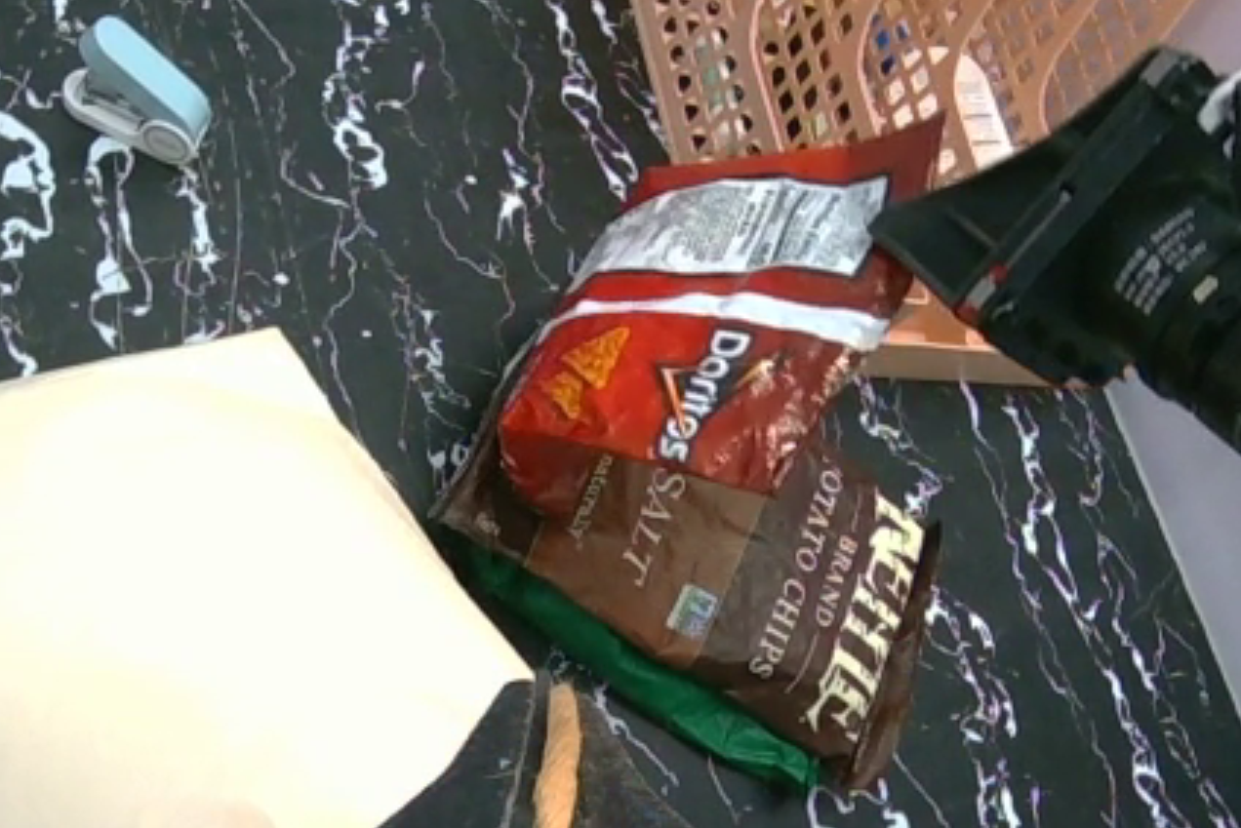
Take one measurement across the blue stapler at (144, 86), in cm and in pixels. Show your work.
Actual span ≈ 4.6 cm
Edge pixels: (120, 138), (160, 53)
Span in pixels = sqrt((160 - 120)^2 + (138 - 53)^2) = 94 px
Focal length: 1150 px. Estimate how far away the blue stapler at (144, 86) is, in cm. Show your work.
Depth = focal length * actual span / span in pixels = 1150 * 4.6 / 94 = 56.3 cm
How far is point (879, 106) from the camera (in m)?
0.775
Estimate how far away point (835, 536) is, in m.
0.602
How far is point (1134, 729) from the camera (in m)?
0.737
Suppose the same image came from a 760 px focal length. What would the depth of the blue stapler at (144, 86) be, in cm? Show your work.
Depth = focal length * actual span / span in pixels = 760 * 4.6 / 94 = 37.2 cm
